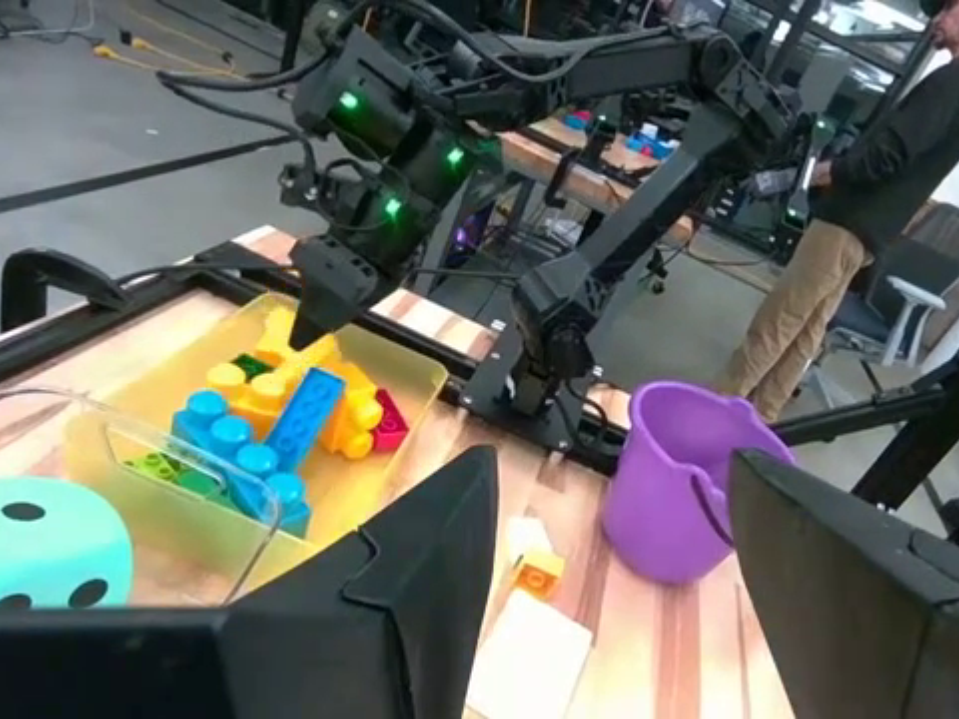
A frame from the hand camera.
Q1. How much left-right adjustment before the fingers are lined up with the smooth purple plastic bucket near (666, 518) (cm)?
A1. 7.4 centimeters to the right

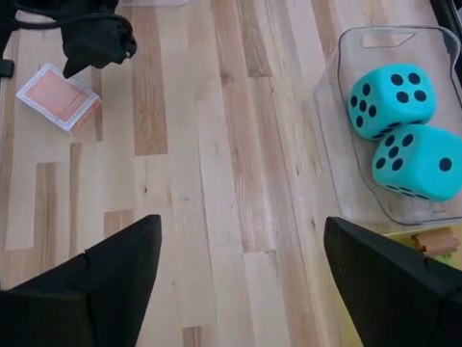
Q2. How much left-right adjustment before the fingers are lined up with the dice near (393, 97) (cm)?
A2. 21.8 centimeters to the right

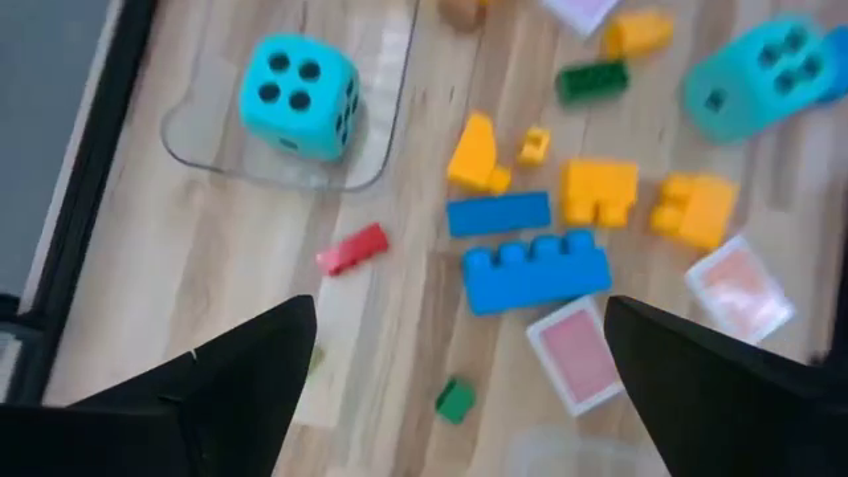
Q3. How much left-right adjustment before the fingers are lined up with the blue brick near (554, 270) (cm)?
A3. 10.4 centimeters to the right

